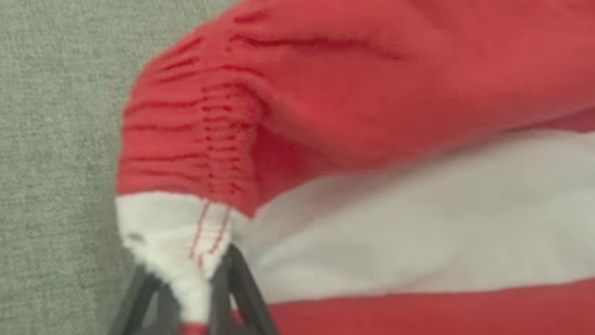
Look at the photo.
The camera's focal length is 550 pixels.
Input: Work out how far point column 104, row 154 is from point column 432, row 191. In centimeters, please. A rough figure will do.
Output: 8 cm.
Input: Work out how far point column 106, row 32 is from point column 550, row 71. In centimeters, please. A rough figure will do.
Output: 12 cm.
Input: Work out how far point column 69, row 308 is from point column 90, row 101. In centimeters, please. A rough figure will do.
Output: 6 cm.
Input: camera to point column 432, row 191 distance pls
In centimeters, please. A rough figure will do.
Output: 14 cm.
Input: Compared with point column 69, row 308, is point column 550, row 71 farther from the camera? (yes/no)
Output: Yes.
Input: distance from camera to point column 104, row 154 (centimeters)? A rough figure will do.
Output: 13 cm.
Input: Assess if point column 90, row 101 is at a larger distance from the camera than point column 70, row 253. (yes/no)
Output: Yes.
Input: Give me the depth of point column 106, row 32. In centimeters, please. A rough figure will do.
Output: 16 cm.
